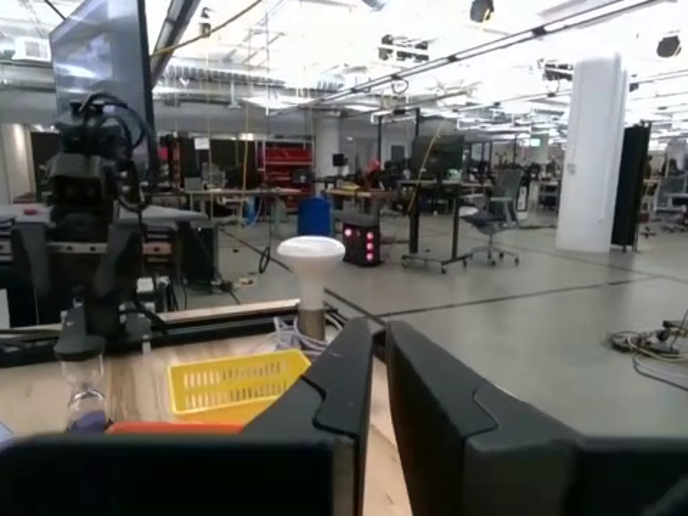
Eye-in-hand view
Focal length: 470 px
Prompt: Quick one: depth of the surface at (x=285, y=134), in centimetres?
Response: 546 cm

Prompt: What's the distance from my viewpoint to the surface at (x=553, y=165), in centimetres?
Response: 611 cm

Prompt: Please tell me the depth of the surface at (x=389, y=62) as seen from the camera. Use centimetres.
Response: 544 cm

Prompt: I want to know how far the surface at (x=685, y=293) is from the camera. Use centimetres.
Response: 437 cm

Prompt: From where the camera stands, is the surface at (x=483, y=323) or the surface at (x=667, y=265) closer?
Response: the surface at (x=483, y=323)

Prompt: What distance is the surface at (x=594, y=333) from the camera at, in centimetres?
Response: 337 cm

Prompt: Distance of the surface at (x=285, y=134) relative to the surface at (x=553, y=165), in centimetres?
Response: 349 cm

